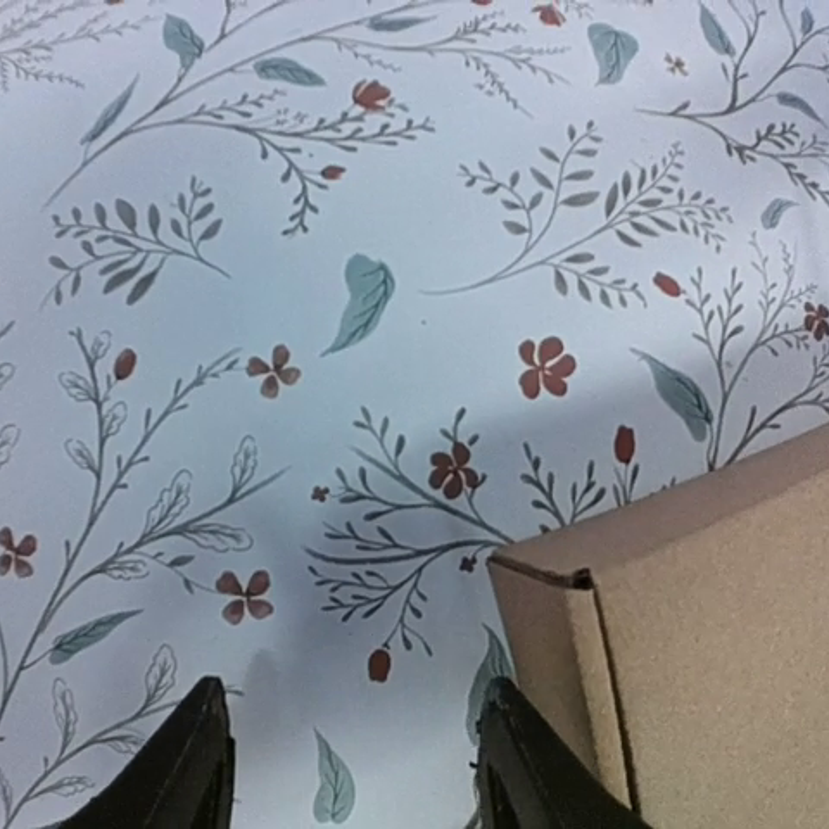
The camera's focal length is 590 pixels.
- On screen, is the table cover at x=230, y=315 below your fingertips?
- no
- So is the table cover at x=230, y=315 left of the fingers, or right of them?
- left
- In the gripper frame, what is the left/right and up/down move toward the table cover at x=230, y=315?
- 32 mm to the left, 47 mm up
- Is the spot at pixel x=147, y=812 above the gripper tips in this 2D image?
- no
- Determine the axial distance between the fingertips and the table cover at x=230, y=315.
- 79 mm
